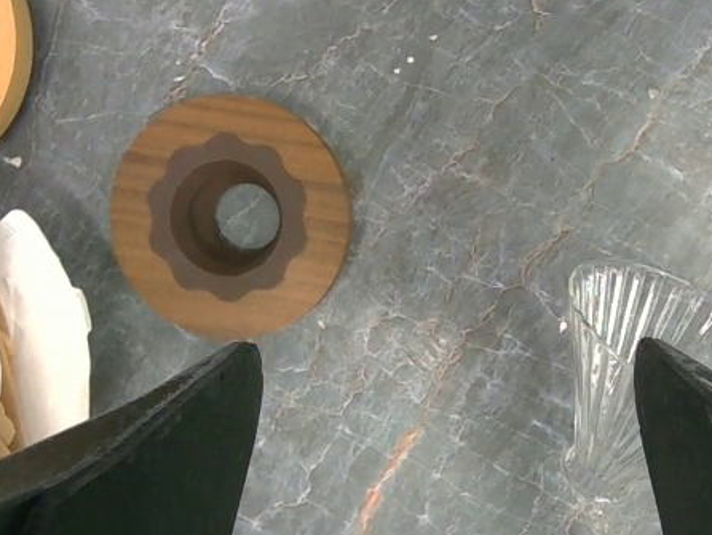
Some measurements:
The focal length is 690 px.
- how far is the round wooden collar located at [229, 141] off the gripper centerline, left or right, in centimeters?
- 9 cm to the left
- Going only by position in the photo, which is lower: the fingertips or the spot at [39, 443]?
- the spot at [39, 443]
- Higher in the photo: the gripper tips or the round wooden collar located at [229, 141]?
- the round wooden collar located at [229, 141]
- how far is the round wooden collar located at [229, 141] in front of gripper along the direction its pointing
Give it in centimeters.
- 14 cm
